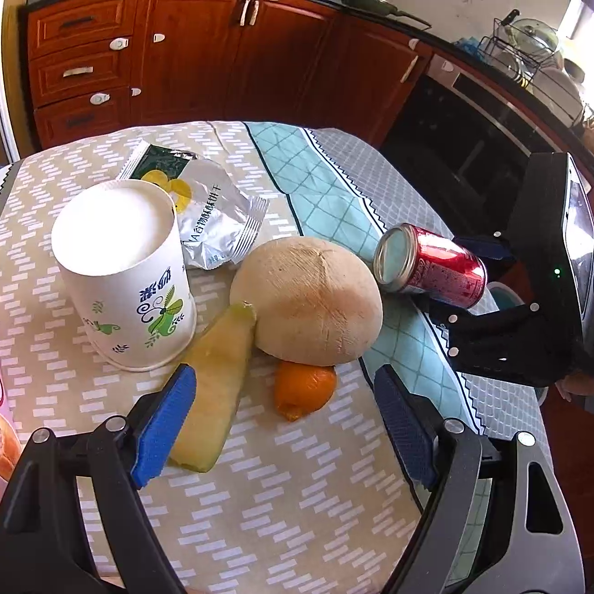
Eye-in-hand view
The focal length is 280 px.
Prompt: Set the gripper width for the small orange: how wide is it? A rough figure will do.
Response: 31 millimetres.

Prompt: Based on this photo, what's the distance between the white paper cup at (117,248) and the small orange at (302,388)? A rough figure will do.
Response: 109 millimetres.

Prompt: When you look at this picture and think about how far things are from the camera, which would you say is nearer, the small orange or the white paper cup?
Response: The white paper cup.

